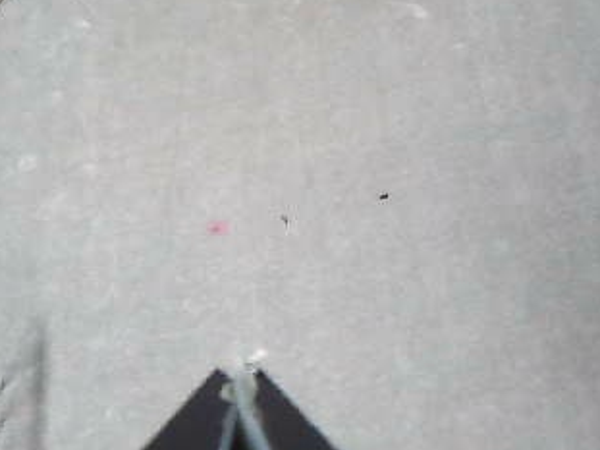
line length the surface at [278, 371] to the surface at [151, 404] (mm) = 63
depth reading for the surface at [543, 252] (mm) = 425
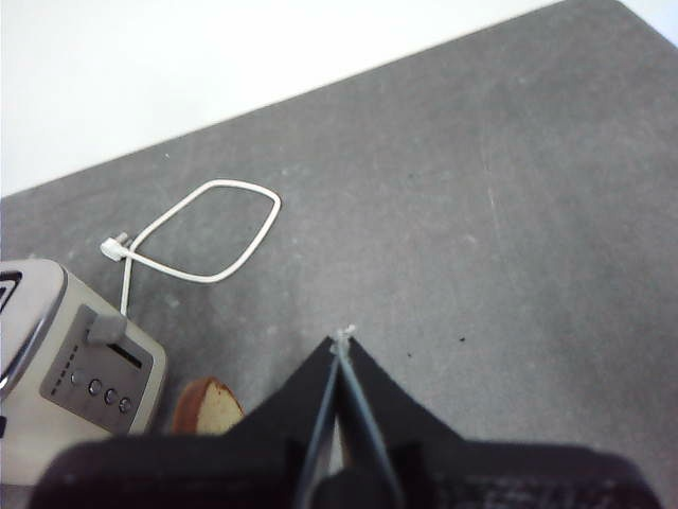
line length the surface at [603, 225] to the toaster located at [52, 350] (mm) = 513
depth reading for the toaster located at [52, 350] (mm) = 377
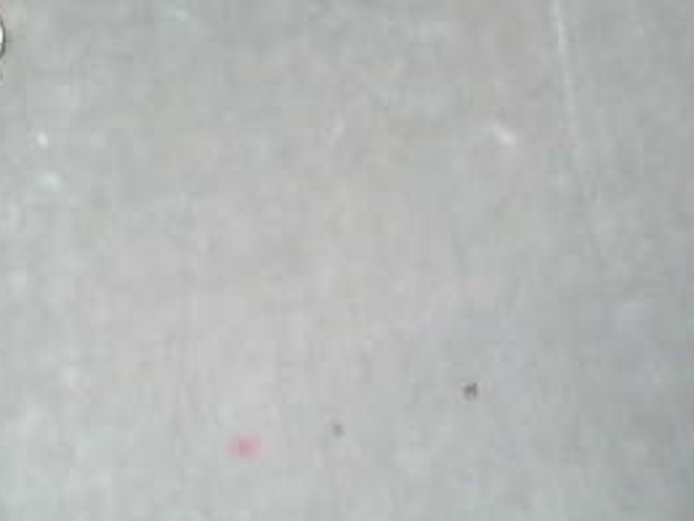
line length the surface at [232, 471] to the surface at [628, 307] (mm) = 162
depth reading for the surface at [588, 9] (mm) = 550
